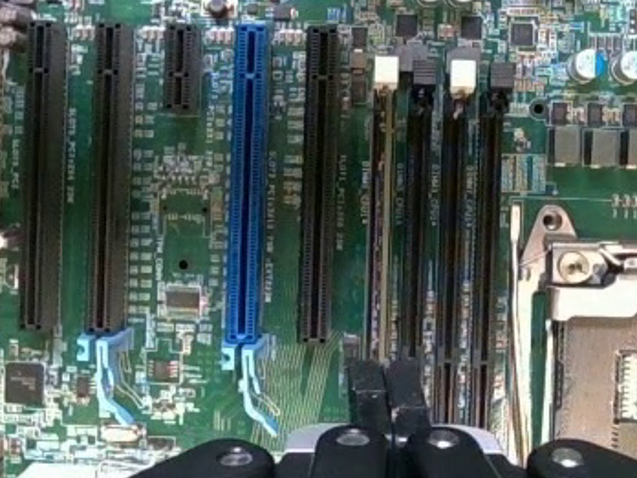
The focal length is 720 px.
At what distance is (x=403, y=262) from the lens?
20.9 centimetres

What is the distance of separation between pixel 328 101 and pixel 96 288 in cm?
8.5

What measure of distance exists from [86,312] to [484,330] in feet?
0.374

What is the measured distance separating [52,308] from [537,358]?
0.464 ft

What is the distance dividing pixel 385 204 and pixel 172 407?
8.7 centimetres

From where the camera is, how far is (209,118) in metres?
0.211

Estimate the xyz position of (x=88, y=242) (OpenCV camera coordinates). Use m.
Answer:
(-0.067, 0.001, 0.213)

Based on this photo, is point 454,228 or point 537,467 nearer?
point 537,467

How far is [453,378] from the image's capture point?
8.28 inches

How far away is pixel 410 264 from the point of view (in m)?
0.208

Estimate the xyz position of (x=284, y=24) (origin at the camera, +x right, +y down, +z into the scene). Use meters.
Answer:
(-0.010, -0.063, 0.208)

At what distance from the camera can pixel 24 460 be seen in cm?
22.2

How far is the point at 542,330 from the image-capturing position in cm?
20.8

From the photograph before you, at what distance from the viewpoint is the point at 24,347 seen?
0.720 ft

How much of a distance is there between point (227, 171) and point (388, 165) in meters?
0.047

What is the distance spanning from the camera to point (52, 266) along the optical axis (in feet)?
0.701

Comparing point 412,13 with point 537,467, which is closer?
point 537,467

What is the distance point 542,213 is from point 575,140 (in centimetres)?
2.3

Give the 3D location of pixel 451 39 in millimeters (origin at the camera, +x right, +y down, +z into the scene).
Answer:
(39, -58, 206)

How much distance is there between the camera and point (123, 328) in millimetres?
217

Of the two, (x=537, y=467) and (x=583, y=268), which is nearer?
(x=537, y=467)
